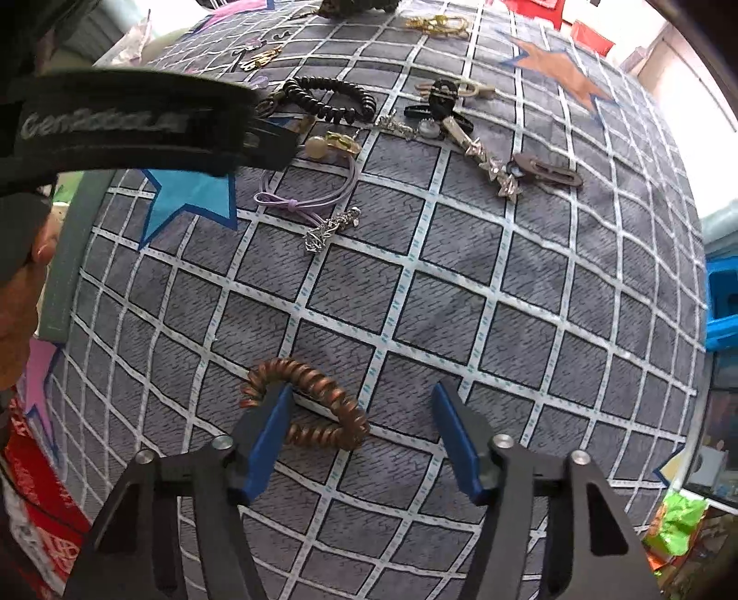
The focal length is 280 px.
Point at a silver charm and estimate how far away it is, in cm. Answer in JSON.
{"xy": [316, 238], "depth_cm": 13.6}
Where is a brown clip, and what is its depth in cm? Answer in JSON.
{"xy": [531, 167], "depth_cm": 12.7}
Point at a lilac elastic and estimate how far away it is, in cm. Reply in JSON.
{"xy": [262, 196], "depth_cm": 14.2}
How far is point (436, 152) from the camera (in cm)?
13.8
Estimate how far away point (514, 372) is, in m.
0.120
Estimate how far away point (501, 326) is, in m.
0.124
